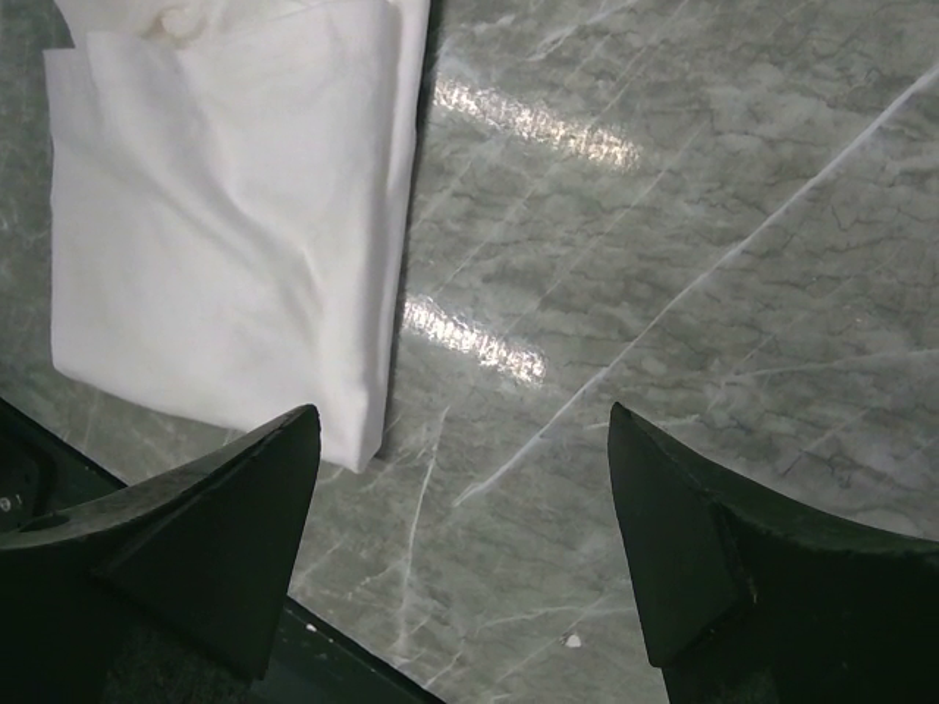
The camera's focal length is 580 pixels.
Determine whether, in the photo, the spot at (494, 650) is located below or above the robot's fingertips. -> The spot at (494, 650) appears below the robot's fingertips in the photo.
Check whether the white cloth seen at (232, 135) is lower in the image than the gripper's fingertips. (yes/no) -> No.
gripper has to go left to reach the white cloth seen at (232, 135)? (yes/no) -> yes
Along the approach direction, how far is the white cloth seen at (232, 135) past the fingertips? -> Around 162 mm to go.
